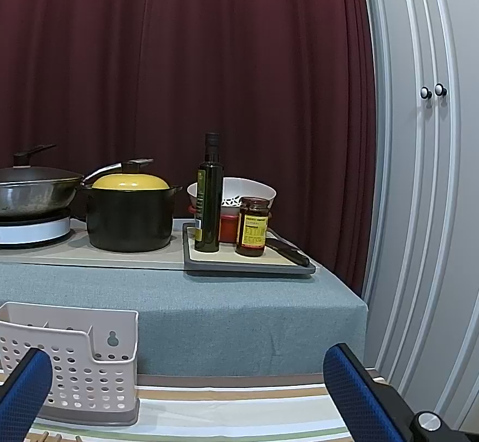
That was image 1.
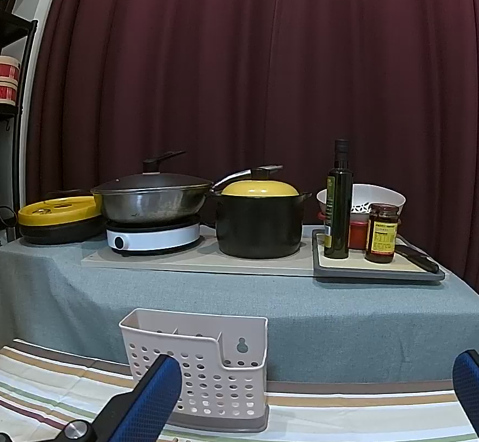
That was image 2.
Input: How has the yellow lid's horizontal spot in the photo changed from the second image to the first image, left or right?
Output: left
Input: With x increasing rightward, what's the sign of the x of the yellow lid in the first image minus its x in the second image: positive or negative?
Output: negative
